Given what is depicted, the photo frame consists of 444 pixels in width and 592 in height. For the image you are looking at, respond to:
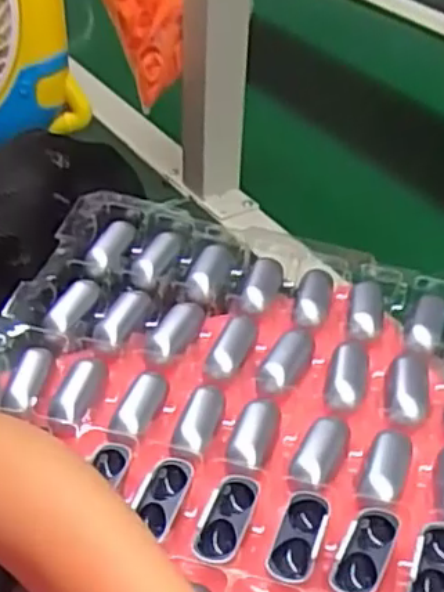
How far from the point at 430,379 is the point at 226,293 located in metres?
0.15

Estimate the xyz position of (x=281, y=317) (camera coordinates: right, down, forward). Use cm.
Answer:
(3.9, 1.6, 53.2)

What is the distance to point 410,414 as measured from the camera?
1.524ft

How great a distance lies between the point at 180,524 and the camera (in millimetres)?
395

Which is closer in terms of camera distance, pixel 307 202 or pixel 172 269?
pixel 172 269

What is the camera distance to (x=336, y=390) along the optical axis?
481 mm

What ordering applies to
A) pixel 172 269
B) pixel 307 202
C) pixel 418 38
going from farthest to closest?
pixel 418 38, pixel 307 202, pixel 172 269

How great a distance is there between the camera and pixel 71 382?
474 mm

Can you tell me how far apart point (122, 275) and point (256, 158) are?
0.34 metres

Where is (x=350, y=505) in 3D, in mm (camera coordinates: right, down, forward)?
(69, 111, 406)

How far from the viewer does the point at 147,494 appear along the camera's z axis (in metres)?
0.41

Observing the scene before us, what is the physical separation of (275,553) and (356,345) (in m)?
0.18

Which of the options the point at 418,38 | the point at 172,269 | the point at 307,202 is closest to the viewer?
the point at 172,269

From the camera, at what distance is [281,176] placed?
0.86 m

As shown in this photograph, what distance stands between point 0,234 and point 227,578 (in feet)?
1.04

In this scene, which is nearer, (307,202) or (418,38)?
(307,202)

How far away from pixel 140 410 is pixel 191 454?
0.140 feet

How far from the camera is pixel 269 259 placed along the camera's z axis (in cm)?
59.1

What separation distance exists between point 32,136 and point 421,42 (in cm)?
58.1

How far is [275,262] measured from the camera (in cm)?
58.7

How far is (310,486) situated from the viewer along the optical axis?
1.373 feet

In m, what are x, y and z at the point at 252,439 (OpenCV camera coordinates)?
(0.018, 0.081, 0.437)
